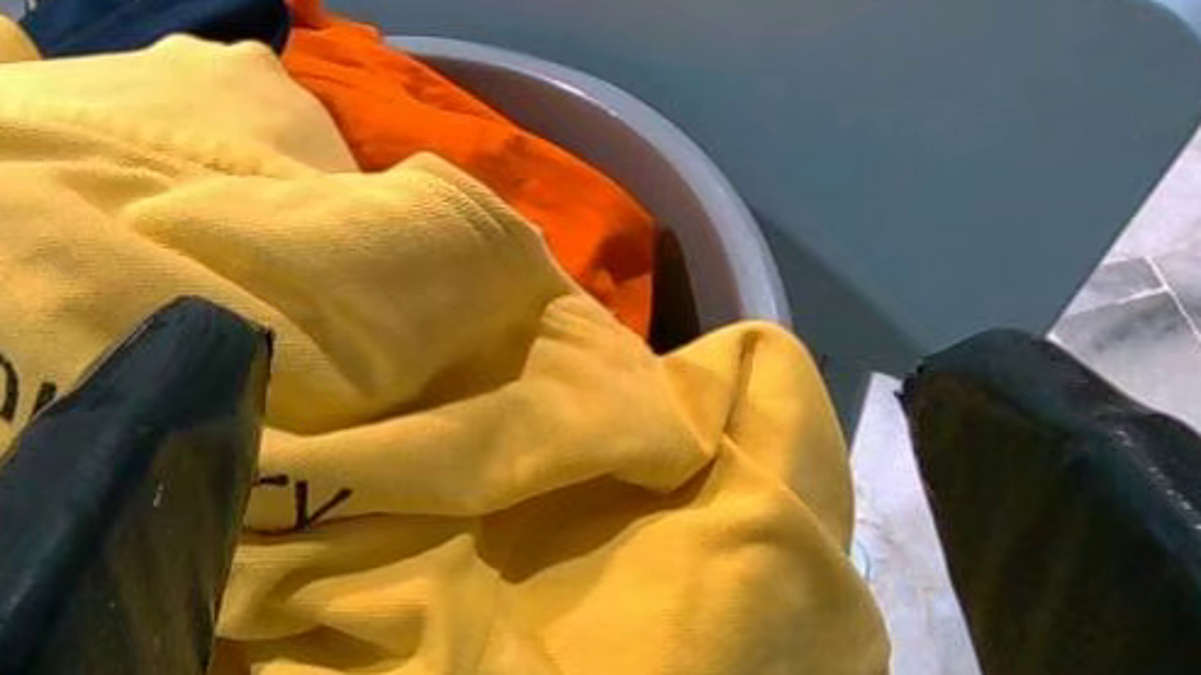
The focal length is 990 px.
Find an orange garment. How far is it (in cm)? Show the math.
Pixel: (393, 108)
Opposite edges: (290, 42), (650, 283)
Size in pixels = sqrt((650 - 290)**2 + (283 - 42)**2) = 433 px
Real size ~ 15.3 cm
Distance = focal length * real size / size in pixels = 990 * 15.3 / 433 = 35.0 cm
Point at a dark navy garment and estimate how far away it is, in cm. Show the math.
Pixel: (220, 3)
Opposite edges: (30, 13), (283, 4)
Size in pixels = sqrt((283 - 30)**2 + (13 - 4)**2) = 253 px
Real size ~ 8.9 cm
Distance = focal length * real size / size in pixels = 990 * 8.9 / 253 = 34.8 cm
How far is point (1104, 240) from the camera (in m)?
0.330
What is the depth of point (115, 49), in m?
0.314
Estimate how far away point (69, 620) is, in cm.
6.1
